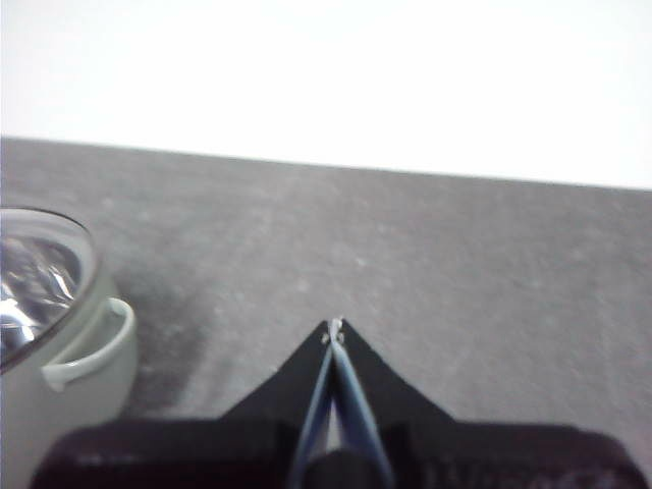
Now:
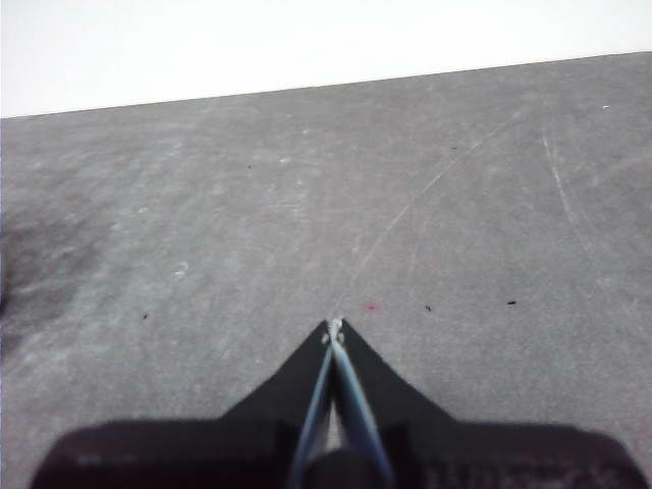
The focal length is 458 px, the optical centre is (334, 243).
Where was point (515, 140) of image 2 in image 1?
[574, 285]
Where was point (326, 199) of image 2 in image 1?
[397, 318]
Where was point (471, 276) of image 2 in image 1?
hidden
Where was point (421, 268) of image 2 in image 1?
hidden
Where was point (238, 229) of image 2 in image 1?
hidden
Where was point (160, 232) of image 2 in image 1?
[254, 325]
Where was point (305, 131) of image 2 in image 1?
[380, 228]
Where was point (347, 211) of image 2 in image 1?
[416, 338]
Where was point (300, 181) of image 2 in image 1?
[374, 291]
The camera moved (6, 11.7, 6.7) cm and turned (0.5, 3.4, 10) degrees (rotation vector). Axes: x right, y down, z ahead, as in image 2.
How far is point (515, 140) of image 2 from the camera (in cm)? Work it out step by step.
In image 1: (574, 285)
Lens distortion: small
Without the rotation = (574, 285) rotated by (-0.5, -3.4, -10) degrees = (544, 249)
Parallax in y = 249 − 140 = 109 px
Pixels from centre = 249 − 243 = 6 px
Depth = (focal length × move down − pixels from centre × move ahead) / parallax = (458 × 11.7 − 6 × 6.7) / 109 = (5358.6 − 40.2) / 109 = 5318.4 / 109 = 48.8 cm
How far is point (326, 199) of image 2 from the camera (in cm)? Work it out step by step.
In image 1: (397, 318)
Lens distortion: small
Without the rotation = (397, 318) rotated by (-0.5, -3.4, -10) degrees = (382, 312)
Parallax in y = 312 − 199 = 113 px
Pixels from centre = 312 − 243 = 69 px
Depth = (focal length × move down − pixels from centre × move ahead) / parallax = (458 × 11.7 − 69 × 6.7) / 113 = (5358.6 − 462.3) / 113 = 4896.3 / 113 = 43.3 cm
